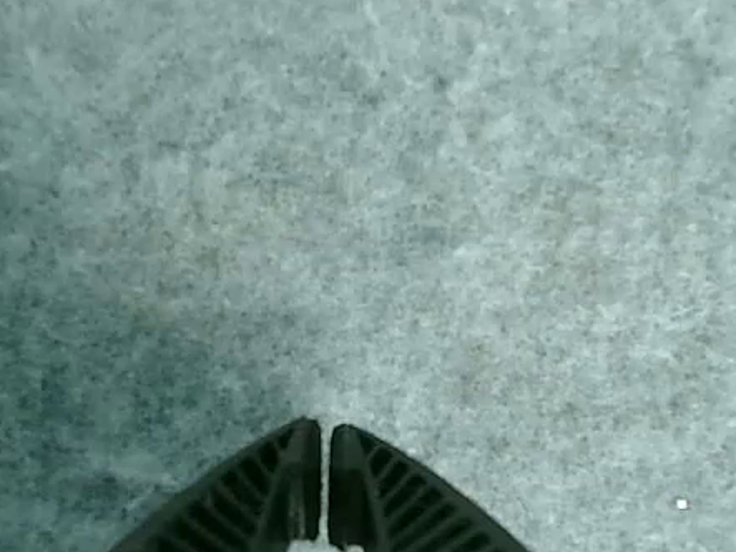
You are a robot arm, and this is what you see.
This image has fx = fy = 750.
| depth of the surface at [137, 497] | 0.126 meters |
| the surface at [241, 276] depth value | 0.132 meters |
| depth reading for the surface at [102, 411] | 0.127 meters |
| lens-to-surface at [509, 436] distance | 0.135 meters |
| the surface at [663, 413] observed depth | 0.140 meters |
